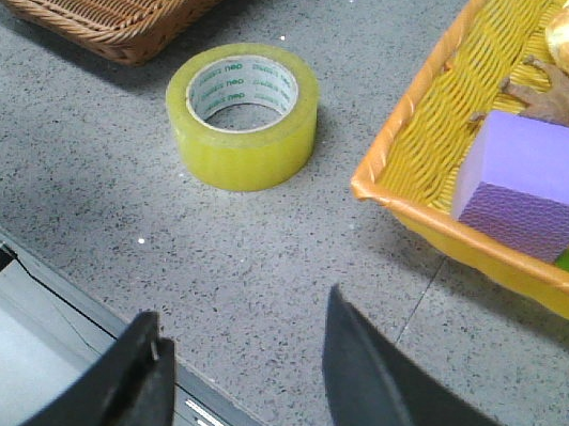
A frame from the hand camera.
The width of the tape is 10 centimetres.
The Euclidean distance from the tape at (x=236, y=160) to the purple block at (x=518, y=190) measures 17 centimetres.
